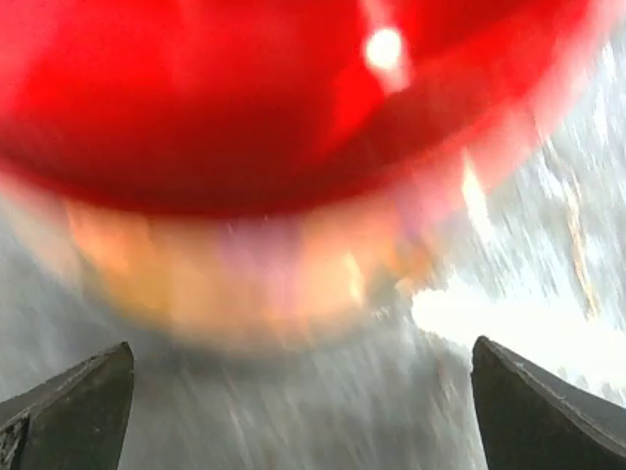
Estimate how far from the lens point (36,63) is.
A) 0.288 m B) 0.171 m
B)
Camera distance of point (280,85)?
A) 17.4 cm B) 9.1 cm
A)
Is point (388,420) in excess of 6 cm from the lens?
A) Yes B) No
A)
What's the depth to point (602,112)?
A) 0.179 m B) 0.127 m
A)
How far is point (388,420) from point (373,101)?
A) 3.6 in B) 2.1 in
A)
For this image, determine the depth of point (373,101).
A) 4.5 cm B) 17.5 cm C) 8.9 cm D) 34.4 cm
B)
